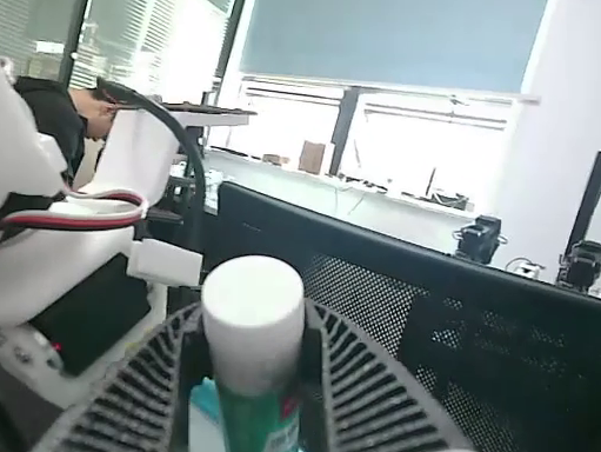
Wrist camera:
Estimate how far from the lens point (49, 276) is. It's 15 cm away.
Looking at this photo, is point (396, 53) or point (7, 290) farther from where the picture was taken? Point (396, 53) is the farther one.
For this image, determine the depth of point (520, 120). It's about 190 cm away.
Of point (398, 21) and point (583, 118), which has the smaller depth? Point (583, 118) is nearer the lens.
How far off is point (460, 17) from whoever took this picture? Looks like 203 cm.
Work out how far point (460, 17) is from point (396, 53). About 28 cm.
